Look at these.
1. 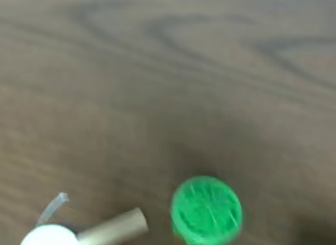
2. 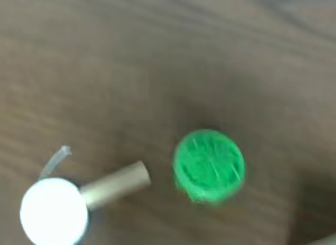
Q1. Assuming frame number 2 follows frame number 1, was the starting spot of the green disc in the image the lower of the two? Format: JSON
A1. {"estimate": "yes"}

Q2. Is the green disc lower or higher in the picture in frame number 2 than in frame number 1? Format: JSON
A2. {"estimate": "higher"}

